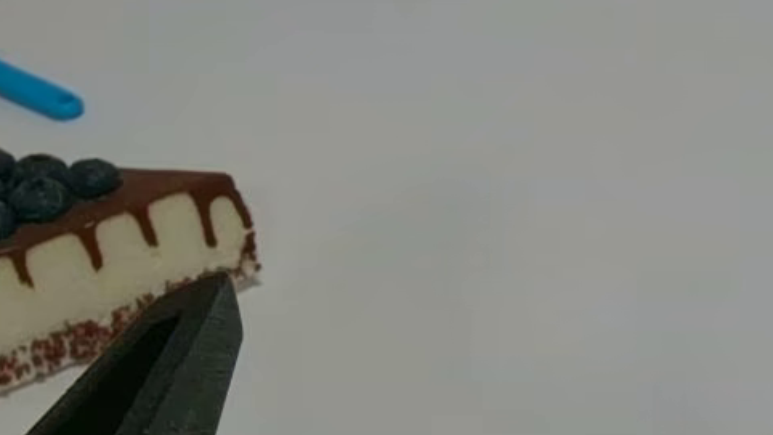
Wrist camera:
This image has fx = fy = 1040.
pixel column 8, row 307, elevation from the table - 2.9 cm.
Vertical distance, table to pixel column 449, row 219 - 0.0 cm.
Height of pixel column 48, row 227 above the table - 4.3 cm.
